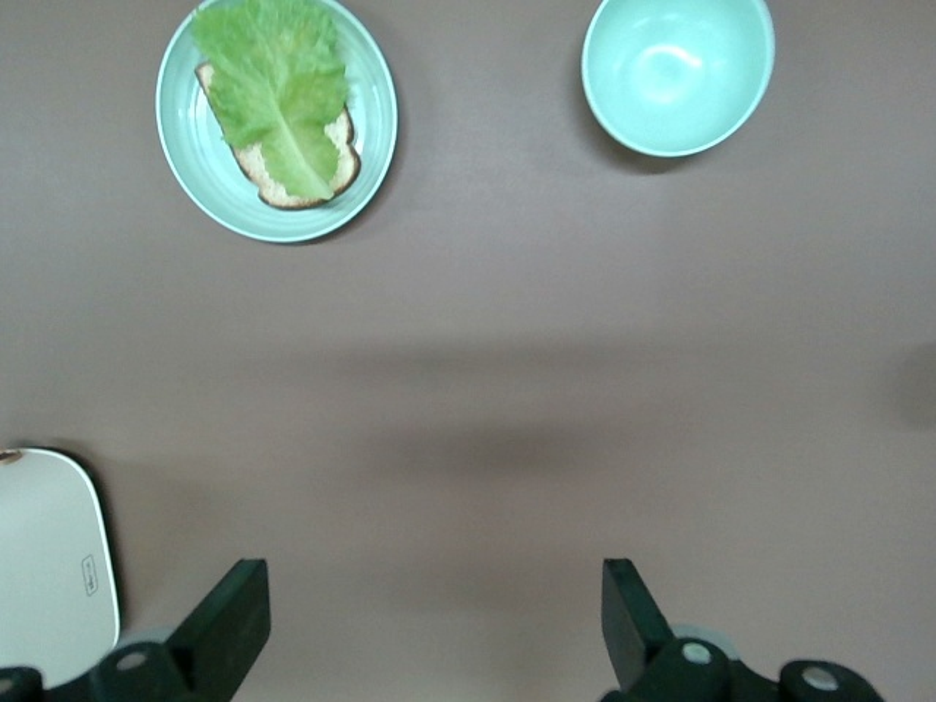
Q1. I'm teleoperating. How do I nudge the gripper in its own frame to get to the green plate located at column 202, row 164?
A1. Looks like 8.7 in left, 7.8 in up and 13.2 in forward.

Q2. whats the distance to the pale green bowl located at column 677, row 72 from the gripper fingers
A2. About 17.4 in from the pale green bowl located at column 677, row 72.

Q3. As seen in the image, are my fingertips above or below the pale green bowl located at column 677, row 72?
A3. The fingertips appear below the pale green bowl located at column 677, row 72 in the image.

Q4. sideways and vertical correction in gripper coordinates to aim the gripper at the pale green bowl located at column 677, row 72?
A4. In the end effector's frame, pointing the fingers straight at the pale green bowl located at column 677, row 72 calls for a shift of 6.8 in right and 10.4 in up.

